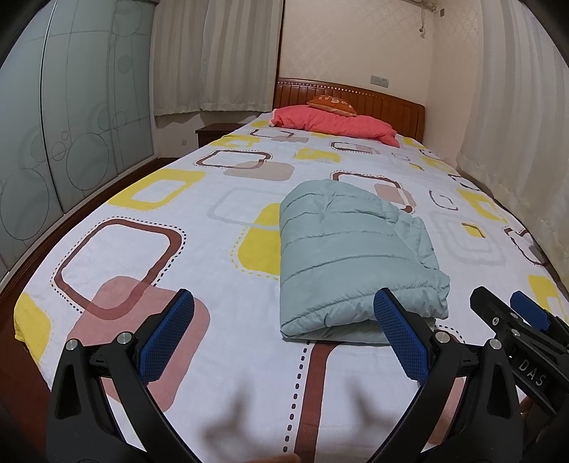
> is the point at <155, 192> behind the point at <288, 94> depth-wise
nope
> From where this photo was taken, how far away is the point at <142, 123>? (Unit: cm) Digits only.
177
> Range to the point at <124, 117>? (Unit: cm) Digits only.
148
